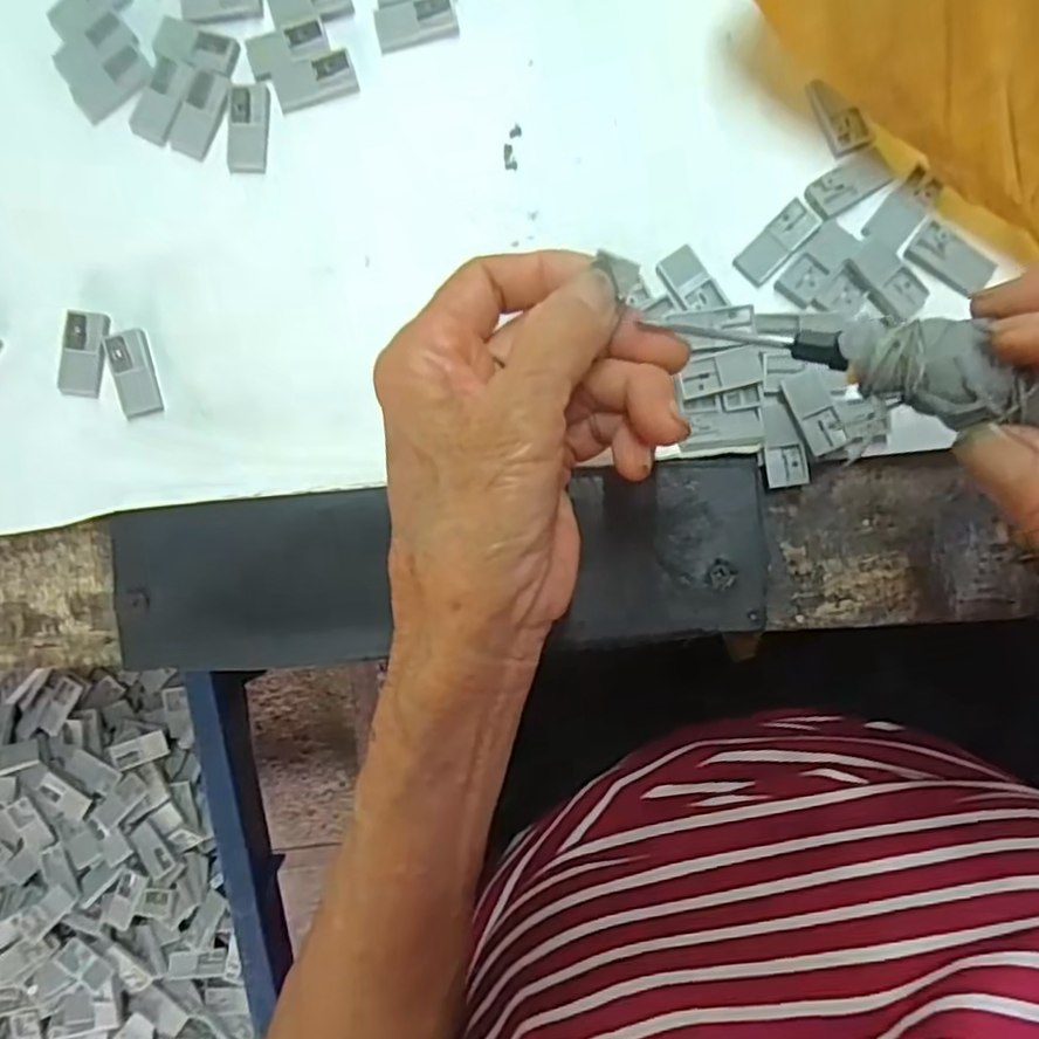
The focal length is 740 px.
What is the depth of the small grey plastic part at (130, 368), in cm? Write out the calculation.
Opposite edges: (122, 331), (144, 417)
Actual size: about 3.0 cm
Size in the image = sqrt((144 - 122)^2 + (417 - 331)^2) = 89 px
Distance = focal length * actual size / size in the image = 740 * 3.0 / 89 = 24.9 cm
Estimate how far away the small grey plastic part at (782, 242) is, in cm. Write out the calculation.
Opposite edges: (810, 210), (744, 277)
Actual size: about 3.2 cm
Size in the image = sqrt((810 - 744)^2 + (277 - 210)^2) = 94 px
Distance = focal length * actual size / size in the image = 740 * 3.2 / 94 = 25.2 cm
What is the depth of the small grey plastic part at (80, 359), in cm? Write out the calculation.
Opposite edges: (89, 312), (76, 396)
Actual size: about 2.9 cm
Size in the image = sqrt((89 - 76)^2 + (396 - 312)^2) = 85 px
Distance = focal length * actual size / size in the image = 740 * 2.9 / 85 = 25.2 cm
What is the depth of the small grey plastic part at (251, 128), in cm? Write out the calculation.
Opposite edges: (250, 84), (247, 173)
Actual size: about 3.0 cm
Size in the image = sqrt((250 - 247)^2 + (173 - 84)^2) = 89 px
Distance = focal length * actual size / size in the image = 740 * 3.0 / 89 = 24.9 cm
